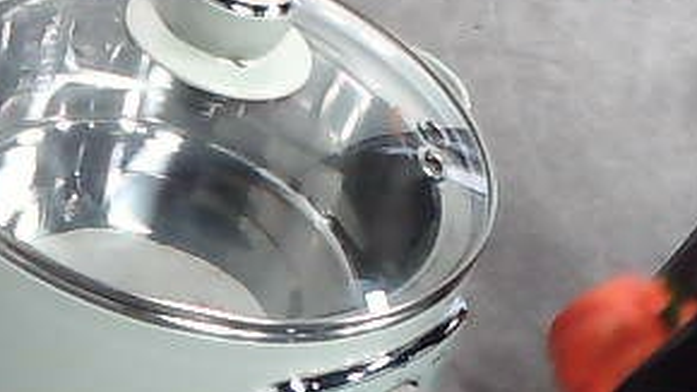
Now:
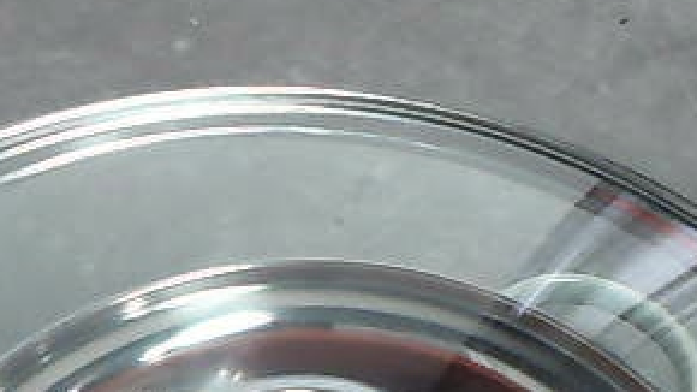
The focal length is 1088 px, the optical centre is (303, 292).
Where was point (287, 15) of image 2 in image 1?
out of view
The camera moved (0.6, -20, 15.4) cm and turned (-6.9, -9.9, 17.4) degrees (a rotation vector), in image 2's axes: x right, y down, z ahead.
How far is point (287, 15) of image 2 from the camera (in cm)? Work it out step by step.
In image 1: out of view, so can't triangulate
Estimated depth ≈ 64.2 cm
